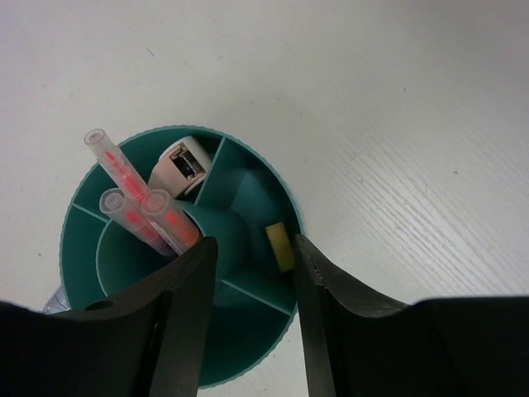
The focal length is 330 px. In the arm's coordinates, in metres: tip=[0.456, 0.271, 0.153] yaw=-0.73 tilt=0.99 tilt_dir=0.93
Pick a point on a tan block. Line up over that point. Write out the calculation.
Tan block: at (279, 246)
Where the gripper would land: (273, 241)
Offset right in the picture ≈ 0.003 m
Offset up in the picture ≈ -0.004 m
Picture right, in the arm's axes = (cos(yaw), sin(yaw)) = (cos(-0.73), sin(-0.73)) = (0.745, -0.667)
Picture up, in the arm's axes = (-sin(yaw), cos(yaw)) = (0.667, 0.745)
Move = offset right × picture right + offset up × picture up = 0.003 × (0.745, -0.667) + (-0.004) × (0.667, 0.745) = (0.000, -0.005) m
Goal = tip + move = (0.456, 0.271) + (0.000, -0.005) = (0.456, 0.266) m
Length of the move = √(0.000² + (-0.005)²) = 0.005 m
Lined up to begin with (within 0.02 m)? 0.005 < 0.02, so yes
